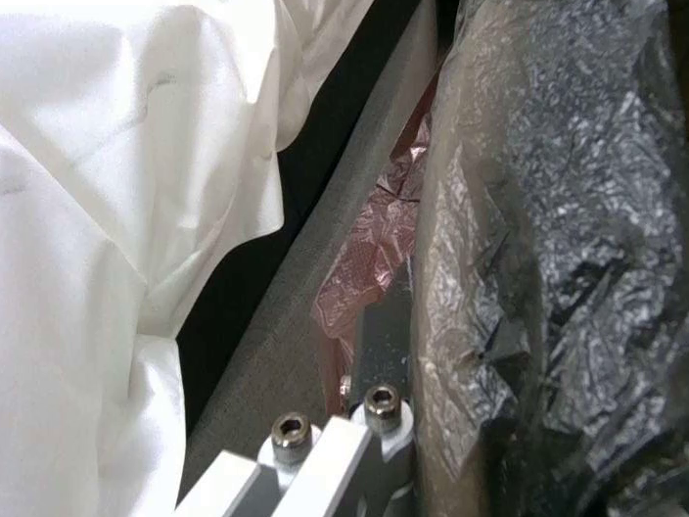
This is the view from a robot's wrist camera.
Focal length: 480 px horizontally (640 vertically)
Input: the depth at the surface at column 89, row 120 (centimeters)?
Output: 22.9 centimeters
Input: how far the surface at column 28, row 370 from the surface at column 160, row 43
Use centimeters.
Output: 12.0 centimeters
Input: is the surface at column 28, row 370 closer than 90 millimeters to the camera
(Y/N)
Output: N
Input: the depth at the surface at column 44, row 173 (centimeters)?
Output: 21.9 centimeters
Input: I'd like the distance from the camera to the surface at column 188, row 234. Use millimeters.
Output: 278 millimeters
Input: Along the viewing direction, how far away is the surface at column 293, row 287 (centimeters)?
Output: 52.8 centimeters
